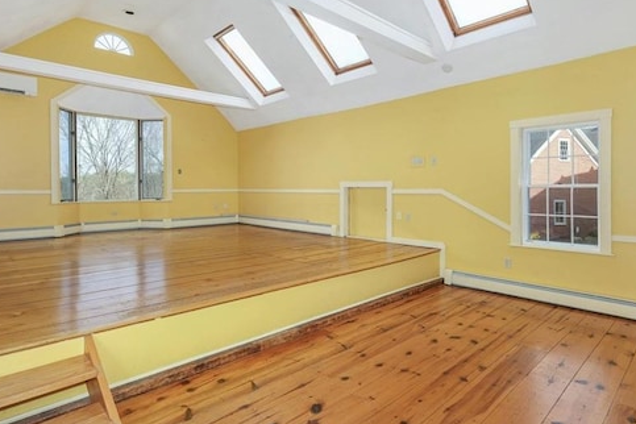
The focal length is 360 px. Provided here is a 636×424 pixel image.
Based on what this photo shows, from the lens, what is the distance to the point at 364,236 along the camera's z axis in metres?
5.99

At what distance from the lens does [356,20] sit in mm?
3322

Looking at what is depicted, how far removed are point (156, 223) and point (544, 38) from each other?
276 inches

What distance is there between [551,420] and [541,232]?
2.63 meters

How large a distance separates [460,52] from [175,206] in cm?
598

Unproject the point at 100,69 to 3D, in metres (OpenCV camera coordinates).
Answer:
(-4.01, -2.64, 6.28)

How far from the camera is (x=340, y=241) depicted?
571 cm

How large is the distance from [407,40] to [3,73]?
5948 millimetres

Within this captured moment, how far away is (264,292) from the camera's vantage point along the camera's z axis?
2.85m

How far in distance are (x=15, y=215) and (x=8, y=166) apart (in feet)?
2.57

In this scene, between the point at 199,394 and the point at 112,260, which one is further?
the point at 112,260

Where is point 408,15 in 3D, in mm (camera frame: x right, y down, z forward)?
(1025, -2248, 4048)

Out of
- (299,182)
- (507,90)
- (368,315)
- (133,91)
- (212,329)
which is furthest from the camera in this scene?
(299,182)

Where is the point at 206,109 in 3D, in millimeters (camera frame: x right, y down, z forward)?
(-2517, -2299, 7823)

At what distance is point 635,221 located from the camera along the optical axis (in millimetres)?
3505

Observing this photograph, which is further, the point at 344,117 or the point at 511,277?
the point at 344,117

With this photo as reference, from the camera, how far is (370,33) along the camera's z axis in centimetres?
353

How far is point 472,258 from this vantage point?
457 cm

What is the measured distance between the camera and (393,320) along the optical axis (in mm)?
3389

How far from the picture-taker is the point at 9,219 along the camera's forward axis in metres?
5.48

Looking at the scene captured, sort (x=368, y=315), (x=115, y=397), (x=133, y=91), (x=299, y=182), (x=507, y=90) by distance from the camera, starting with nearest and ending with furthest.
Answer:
(x=115, y=397)
(x=368, y=315)
(x=507, y=90)
(x=133, y=91)
(x=299, y=182)

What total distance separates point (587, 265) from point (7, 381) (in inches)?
183

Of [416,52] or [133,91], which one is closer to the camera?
[416,52]
